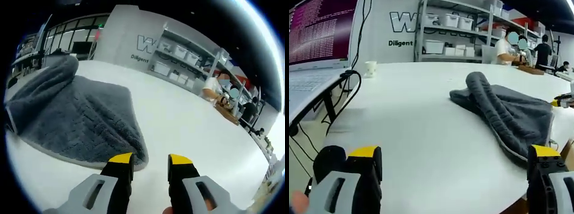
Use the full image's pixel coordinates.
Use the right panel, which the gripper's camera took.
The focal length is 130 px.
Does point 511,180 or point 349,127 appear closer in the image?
point 511,180

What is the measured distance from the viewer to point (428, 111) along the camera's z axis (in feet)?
1.206

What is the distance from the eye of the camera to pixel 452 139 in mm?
264

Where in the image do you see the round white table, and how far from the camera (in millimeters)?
(420, 128), 296 millimeters

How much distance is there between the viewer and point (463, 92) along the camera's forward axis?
0.440m

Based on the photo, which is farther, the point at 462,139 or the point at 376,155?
the point at 462,139

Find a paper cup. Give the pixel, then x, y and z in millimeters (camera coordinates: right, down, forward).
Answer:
(369, 69), at (-344, -191, 624)

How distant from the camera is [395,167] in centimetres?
19.6

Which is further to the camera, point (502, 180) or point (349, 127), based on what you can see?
point (349, 127)

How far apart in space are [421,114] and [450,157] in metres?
0.161

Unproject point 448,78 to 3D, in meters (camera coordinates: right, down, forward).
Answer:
(0.094, -0.157, 0.693)

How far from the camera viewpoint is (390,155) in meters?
0.218

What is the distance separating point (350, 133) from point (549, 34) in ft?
24.418

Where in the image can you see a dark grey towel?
(509, 110)

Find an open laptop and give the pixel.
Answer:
(316, 36)

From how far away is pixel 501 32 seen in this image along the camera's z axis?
242.5 centimetres

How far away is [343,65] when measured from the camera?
24.5 cm

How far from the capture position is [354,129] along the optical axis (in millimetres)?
269

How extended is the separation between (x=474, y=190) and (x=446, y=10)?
321.0cm

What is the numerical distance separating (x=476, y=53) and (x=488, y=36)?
610mm

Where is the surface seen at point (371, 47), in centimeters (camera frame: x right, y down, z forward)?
(-131.1, -117.9, 228.8)
